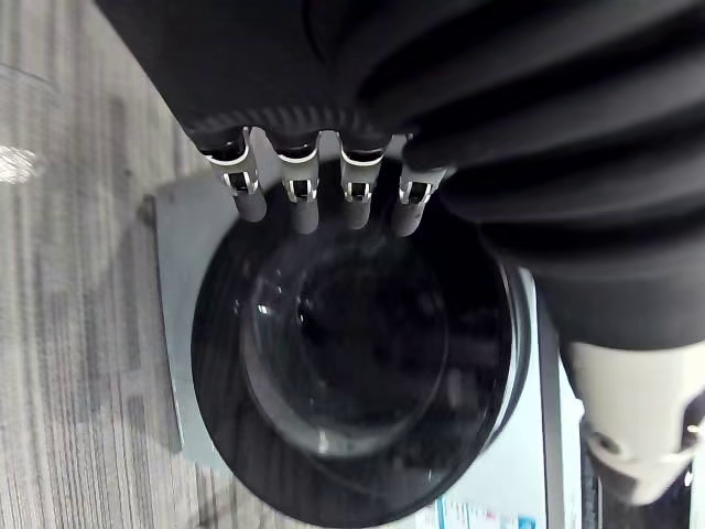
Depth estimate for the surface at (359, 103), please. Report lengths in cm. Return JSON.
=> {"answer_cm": 7.2}
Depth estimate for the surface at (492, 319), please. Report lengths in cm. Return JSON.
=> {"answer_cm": 32.4}
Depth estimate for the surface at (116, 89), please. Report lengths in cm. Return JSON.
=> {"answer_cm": 60.0}
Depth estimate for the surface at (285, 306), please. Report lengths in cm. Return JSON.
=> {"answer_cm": 48.7}
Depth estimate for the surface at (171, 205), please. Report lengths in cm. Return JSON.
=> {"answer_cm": 58.8}
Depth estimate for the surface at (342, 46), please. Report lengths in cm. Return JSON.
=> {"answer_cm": 6.0}
